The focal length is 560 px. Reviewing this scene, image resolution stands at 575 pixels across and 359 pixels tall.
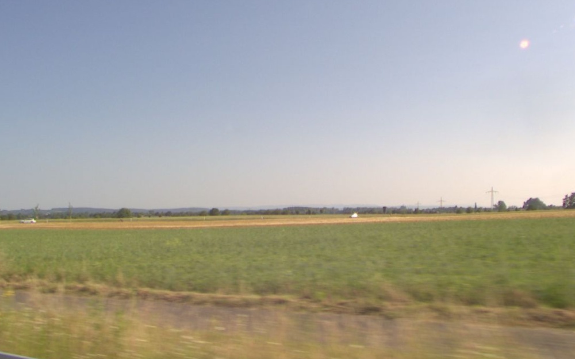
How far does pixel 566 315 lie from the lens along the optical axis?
8.16m

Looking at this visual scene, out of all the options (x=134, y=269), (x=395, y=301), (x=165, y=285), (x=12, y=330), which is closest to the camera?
(x=12, y=330)

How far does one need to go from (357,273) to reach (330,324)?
317cm

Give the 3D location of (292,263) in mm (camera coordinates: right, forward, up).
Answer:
(157, 16129, -2345)

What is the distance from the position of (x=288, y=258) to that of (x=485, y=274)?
7.29m

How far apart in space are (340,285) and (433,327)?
2934mm

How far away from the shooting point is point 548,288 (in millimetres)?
9245

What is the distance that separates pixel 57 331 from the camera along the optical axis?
270 inches

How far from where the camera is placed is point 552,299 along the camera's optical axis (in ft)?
29.4

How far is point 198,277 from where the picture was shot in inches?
519

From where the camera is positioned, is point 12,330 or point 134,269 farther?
point 134,269

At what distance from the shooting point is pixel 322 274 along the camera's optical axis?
12821 mm

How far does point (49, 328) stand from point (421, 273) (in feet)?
28.4

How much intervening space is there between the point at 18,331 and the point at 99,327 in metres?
0.89

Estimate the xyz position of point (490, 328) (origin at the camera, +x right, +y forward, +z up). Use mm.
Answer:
(2980, 8153, -2107)

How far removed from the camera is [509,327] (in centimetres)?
813

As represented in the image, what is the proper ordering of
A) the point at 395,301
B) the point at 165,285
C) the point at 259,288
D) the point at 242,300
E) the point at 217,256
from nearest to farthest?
the point at 395,301 → the point at 242,300 → the point at 259,288 → the point at 165,285 → the point at 217,256

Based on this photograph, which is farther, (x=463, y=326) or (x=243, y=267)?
(x=243, y=267)

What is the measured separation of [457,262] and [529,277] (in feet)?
12.2

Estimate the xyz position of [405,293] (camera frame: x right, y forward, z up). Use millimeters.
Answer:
(2149, 10145, -1998)

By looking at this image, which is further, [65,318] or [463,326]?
[463,326]

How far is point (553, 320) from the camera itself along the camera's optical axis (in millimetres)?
8100

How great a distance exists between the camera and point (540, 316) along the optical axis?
8.26 meters
